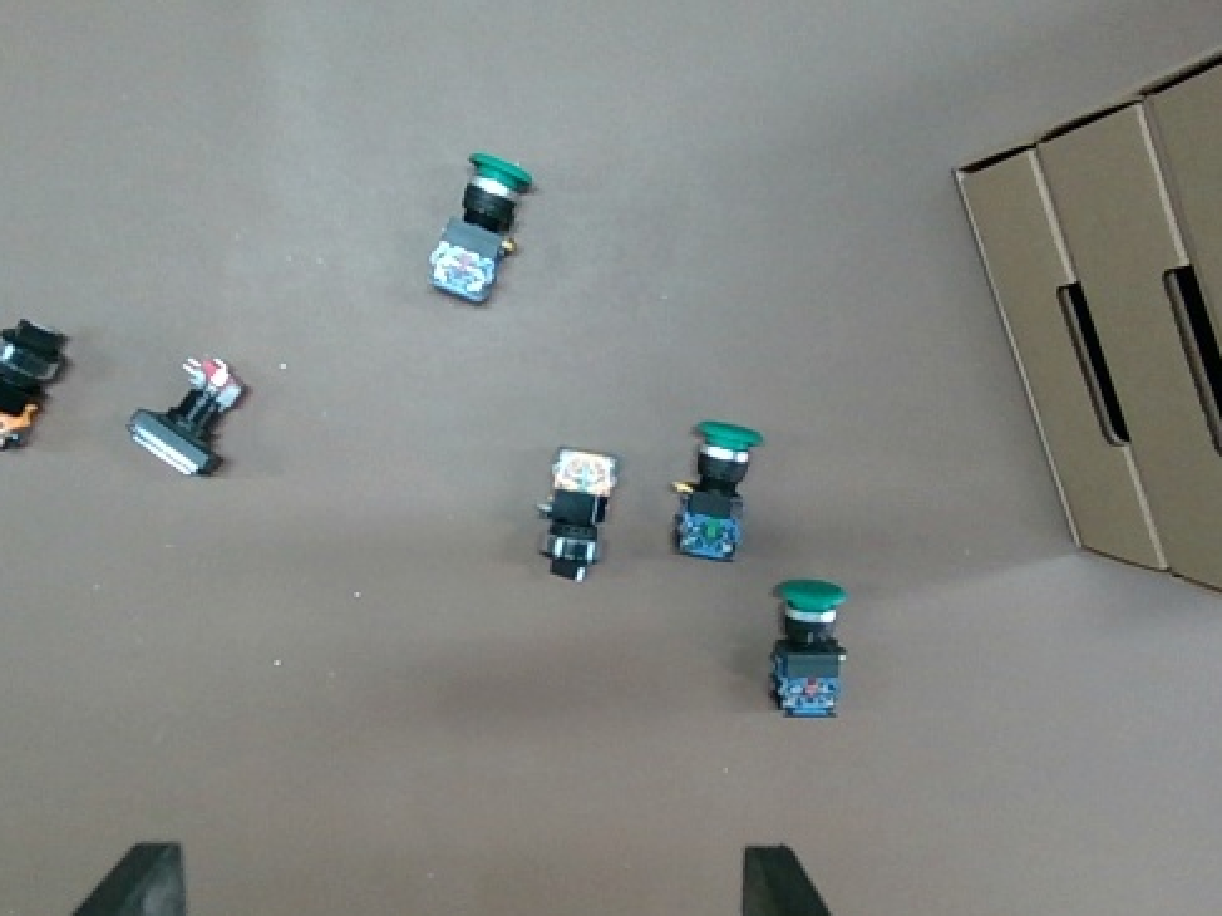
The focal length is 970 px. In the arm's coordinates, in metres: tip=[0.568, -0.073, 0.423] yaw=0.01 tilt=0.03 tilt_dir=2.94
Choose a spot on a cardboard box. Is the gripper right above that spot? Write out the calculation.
Cardboard box: at (1145, 229)
Going straight down, the gripper lands at: (510, 531)
Gap right in the image ≈ 0.283 m
Gap up in the image ≈ 0.148 m
Image right, in the arm's axes = (cos(yaw), sin(yaw)) = (cos(0.01), sin(0.01)) = (1.000, 0.010)
Image up, in the arm's axes = (-sin(yaw), cos(yaw)) = (-0.010, 1.000)
Move = gap right * image right + gap up * image up = 0.283 * (1.000, 0.010) + 0.148 * (-0.010, 1.000) = (0.282, 0.151) m
Goal = tip + move = (0.568, -0.073) + (0.282, 0.151) = (0.850, 0.078) m
Length of the move = sqrt(0.282^2 + 0.151^2) = 0.320 m
Lined up (within 0.02 m)? 0.320 >= 0.02, so no
